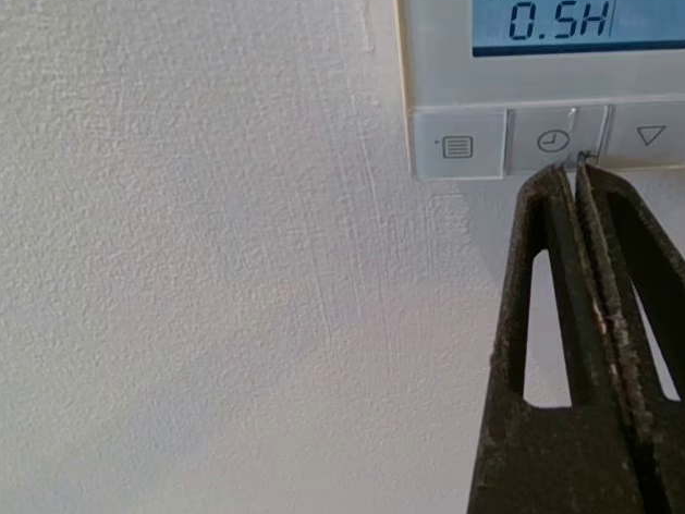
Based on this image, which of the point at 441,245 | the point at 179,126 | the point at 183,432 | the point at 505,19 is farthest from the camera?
the point at 183,432

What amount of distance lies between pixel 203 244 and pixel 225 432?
0.255 ft

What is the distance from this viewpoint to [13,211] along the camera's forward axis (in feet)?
0.489

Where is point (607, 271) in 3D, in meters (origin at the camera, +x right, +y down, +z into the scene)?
(0.038, 0.002, 0.095)

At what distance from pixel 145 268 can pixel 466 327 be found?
75 mm

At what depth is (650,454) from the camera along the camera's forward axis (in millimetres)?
72

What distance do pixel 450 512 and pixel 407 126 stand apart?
0.617 ft

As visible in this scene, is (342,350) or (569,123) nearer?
(569,123)

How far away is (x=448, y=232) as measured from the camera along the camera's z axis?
0.150 m

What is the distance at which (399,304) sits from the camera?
0.168 m

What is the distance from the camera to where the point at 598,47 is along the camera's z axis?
0.093 metres

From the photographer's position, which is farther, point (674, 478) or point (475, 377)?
point (475, 377)

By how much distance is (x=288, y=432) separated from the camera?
21.2 cm

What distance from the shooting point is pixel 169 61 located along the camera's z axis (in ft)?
0.399

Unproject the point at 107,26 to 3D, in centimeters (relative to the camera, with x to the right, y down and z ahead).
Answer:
(-3.6, -3.7, 11.8)

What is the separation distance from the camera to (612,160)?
109 millimetres

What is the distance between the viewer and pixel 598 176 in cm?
10.8

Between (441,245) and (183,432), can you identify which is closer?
(441,245)

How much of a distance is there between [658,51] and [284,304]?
103mm

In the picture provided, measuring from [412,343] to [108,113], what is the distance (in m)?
0.090

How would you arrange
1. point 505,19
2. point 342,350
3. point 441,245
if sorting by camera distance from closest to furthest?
1. point 505,19
2. point 441,245
3. point 342,350

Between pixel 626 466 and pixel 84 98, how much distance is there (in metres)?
0.105

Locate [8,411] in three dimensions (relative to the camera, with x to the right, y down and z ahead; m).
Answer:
(-0.085, 0.040, 0.202)
